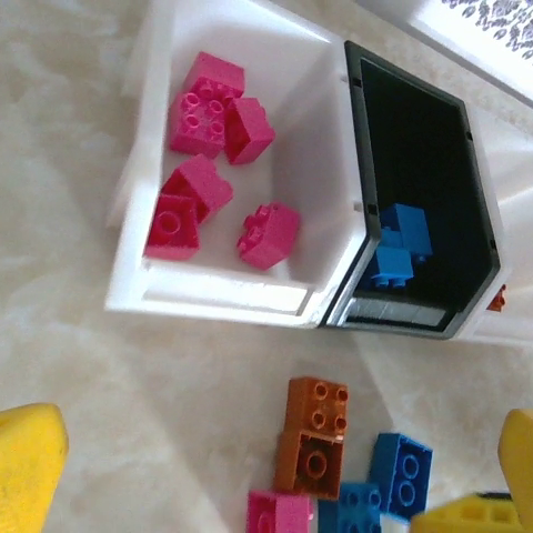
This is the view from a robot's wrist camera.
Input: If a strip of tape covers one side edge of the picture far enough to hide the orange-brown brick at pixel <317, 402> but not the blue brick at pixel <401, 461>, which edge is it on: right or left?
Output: Left.
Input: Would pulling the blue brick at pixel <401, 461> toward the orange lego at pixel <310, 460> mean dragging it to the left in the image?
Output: Yes.
